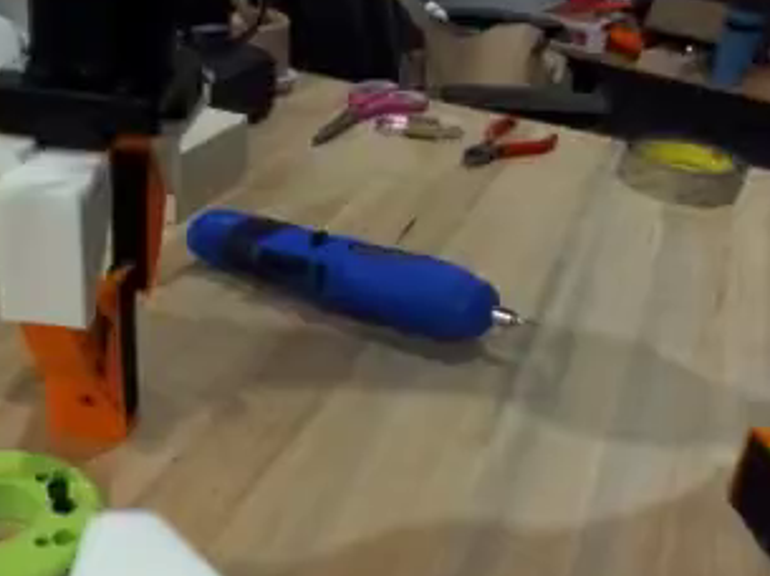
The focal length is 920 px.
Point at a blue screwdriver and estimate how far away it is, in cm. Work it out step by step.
Location: (387, 286)
Endpoints: (188, 239), (522, 319)
Span in pixels = sqrt((522 - 188)**2 + (319 - 239)**2) = 343 px
True span ~ 21.9 cm
Distance = focal length * true span / span in pixels = 920 * 21.9 / 343 = 58.7 cm
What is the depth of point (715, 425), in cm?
50.9
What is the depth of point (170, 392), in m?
0.49
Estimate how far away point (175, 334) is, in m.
0.54
